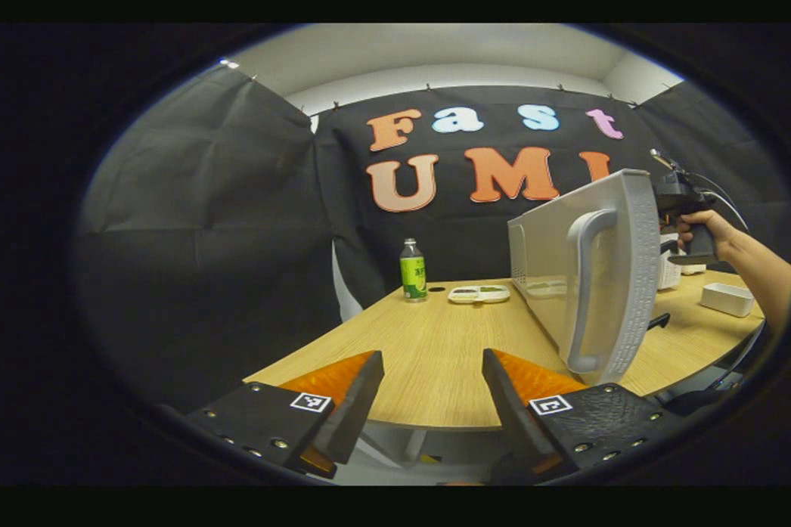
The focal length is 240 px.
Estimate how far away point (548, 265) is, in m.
0.332
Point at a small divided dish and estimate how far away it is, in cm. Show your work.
Position in the image: (479, 293)
Edges: (447, 295), (509, 293)
Size in pixels = sqrt((509 - 447)^2 + (295 - 293)^2) = 62 px
True size ≈ 17.1 cm
Depth = focal length * true size / size in pixels = 240 * 17.1 / 62 = 66.2 cm
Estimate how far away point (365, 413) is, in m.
0.096
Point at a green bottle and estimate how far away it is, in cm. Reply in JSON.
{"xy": [413, 270], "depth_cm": 62.1}
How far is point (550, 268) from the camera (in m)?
0.321
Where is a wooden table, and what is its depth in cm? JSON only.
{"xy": [435, 345], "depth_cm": 36.3}
